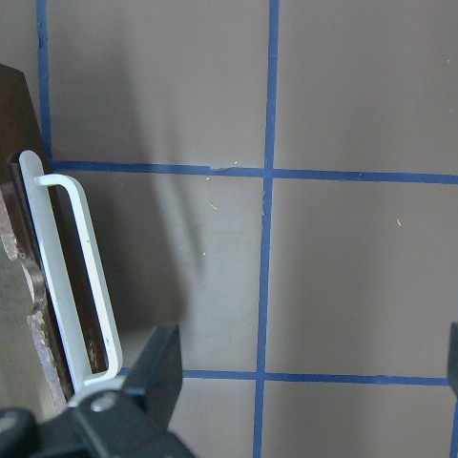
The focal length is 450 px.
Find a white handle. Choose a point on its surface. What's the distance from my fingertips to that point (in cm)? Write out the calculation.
Where the fingertips would meet: pixel (313, 335), depth ≈ 15.9 cm
White handle: pixel (37, 181), depth ≈ 35.4 cm
Ahead = object depth - fingertip depth = 35.4 - 15.9 = 19.5 cm
Right of the fingertips ≈ -20.5 cm
Down from the fingertips ≈ -7.5 cm
Total distance = √(ahead² + right² + down²) = √(19.5² + (-20.5)² + (-7.5)²) = 29.3 cm
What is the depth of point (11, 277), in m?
0.404
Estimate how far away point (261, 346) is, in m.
0.514
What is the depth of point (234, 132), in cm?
47.0
